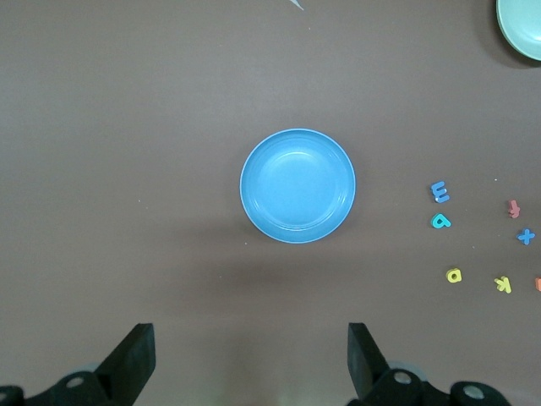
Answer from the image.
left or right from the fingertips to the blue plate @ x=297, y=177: Right
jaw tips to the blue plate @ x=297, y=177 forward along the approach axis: 421 millimetres
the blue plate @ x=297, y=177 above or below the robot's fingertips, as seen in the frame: Above
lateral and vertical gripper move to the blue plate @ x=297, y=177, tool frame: 53 millimetres to the right; 77 millimetres up
